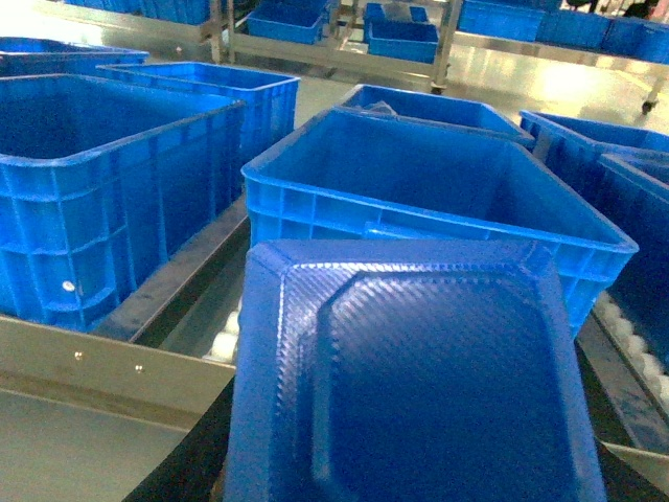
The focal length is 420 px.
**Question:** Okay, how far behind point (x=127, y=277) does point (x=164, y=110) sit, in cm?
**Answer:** approximately 27.1 cm

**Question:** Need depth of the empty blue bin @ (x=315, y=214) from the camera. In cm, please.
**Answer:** approximately 34.9 cm

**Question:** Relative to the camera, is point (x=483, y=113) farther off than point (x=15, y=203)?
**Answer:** yes

